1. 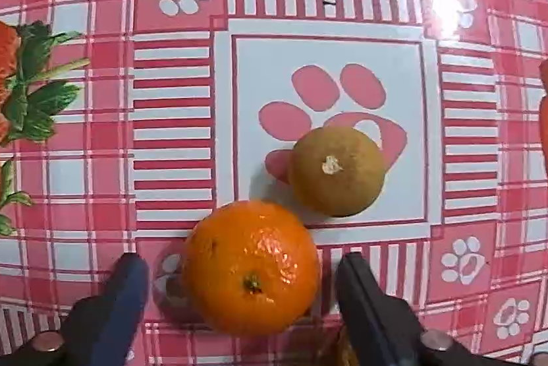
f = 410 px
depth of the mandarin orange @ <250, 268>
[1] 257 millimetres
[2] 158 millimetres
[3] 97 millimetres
3

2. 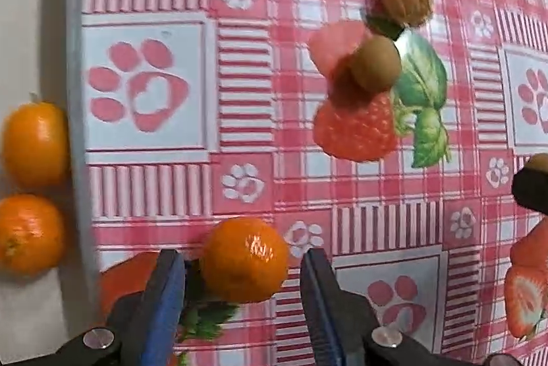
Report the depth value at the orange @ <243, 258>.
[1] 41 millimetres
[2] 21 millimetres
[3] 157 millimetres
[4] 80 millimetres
3

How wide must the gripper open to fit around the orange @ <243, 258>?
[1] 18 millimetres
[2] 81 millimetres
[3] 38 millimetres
3

